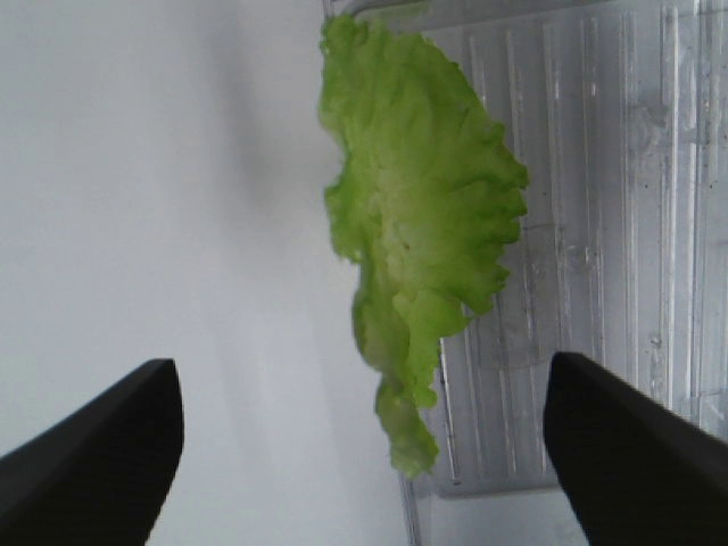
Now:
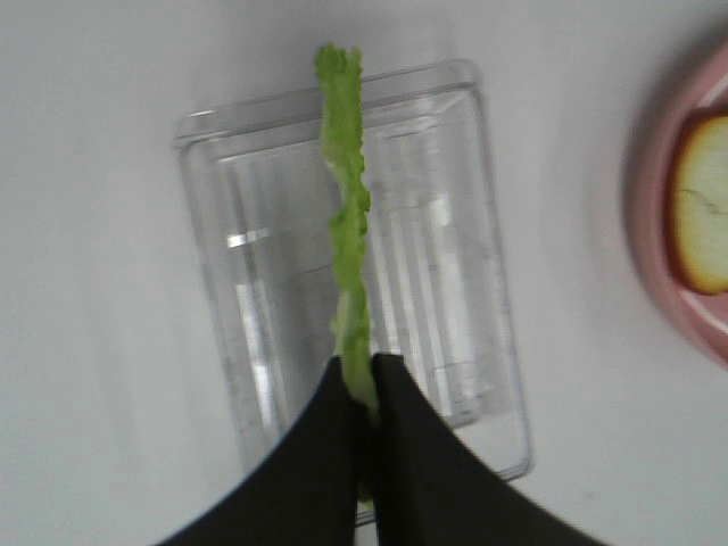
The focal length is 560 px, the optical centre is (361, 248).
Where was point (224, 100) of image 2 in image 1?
out of view
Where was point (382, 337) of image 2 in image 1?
[606, 335]
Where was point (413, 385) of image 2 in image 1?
on the gripper
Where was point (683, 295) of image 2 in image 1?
out of view
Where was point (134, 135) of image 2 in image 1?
out of view
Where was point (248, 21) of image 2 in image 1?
out of view
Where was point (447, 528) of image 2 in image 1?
on the gripper
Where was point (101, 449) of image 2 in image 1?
[207, 425]
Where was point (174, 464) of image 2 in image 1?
[296, 455]
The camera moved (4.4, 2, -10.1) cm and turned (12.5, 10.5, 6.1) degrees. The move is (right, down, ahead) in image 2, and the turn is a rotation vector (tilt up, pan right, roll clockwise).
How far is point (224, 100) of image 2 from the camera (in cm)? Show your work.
In image 1: out of view, so can't triangulate
Depth by eye ≈ 28.1 cm
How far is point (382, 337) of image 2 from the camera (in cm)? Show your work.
In image 1: (606, 335)
Lens distortion: small
Without the rotation = (606, 335) rotated by (-12.5, -10.5, -6.1) degrees = (515, 435)
Parallax in x = 515 - 382 = 133 px
Pixels from centre = 515 - 361 = 154 px
Depth = (focal length · move right - pixels from centre · move ahead) / parallax = (560 · 4.4 - 154 · (-10.1)) / 133 = (2464 - (-1555.4)) / 133 = 4019.4 / 133 = 30.2 cm
